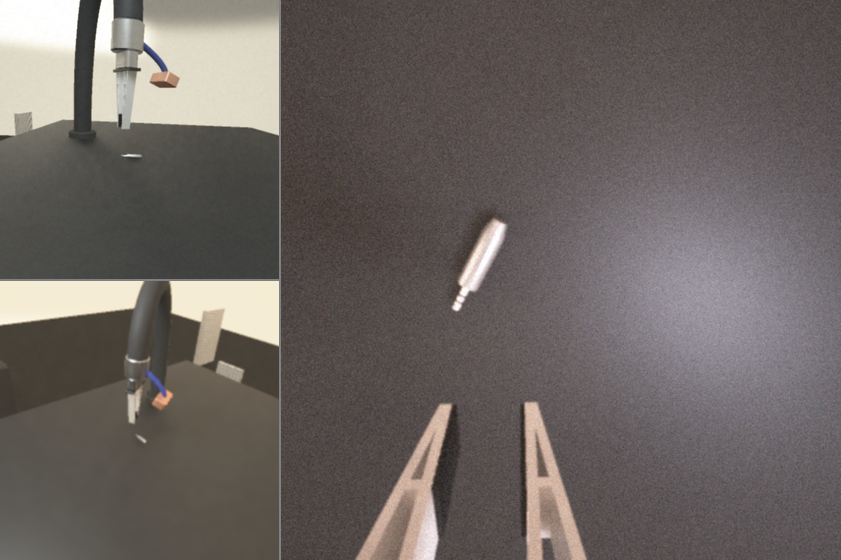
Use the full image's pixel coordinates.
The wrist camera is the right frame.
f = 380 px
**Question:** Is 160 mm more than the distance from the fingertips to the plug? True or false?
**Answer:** True

